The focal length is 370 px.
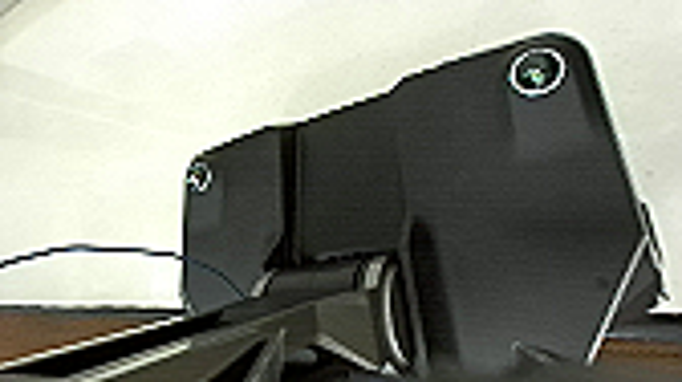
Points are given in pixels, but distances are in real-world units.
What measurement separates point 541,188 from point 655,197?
31.1 centimetres

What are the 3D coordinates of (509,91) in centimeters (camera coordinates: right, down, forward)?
(19.6, -11.5, 42.4)

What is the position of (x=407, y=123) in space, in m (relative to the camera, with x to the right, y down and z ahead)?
(0.088, -0.086, 0.473)

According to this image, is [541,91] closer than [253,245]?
Yes

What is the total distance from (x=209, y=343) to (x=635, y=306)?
0.391m

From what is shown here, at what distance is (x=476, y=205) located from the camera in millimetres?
419

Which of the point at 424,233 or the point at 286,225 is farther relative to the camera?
the point at 286,225

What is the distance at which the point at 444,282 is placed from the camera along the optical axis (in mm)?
411

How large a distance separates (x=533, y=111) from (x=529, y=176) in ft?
0.243

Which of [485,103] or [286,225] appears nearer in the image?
[485,103]

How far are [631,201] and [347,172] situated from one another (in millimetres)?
339

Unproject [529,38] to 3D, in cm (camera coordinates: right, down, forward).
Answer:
(22.0, -17.7, 42.4)

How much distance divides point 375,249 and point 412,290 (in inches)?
3.98

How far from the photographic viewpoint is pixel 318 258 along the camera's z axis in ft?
1.755

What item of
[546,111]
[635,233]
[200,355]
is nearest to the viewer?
[200,355]

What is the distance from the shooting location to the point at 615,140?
1.223ft

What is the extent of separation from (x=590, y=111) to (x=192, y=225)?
606 mm

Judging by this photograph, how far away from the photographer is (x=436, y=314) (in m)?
0.406

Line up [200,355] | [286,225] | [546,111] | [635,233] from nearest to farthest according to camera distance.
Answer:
[200,355] → [635,233] → [546,111] → [286,225]

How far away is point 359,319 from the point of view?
33.8 centimetres

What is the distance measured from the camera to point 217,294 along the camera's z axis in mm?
591

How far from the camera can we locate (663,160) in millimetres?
558

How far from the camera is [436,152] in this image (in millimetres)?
449
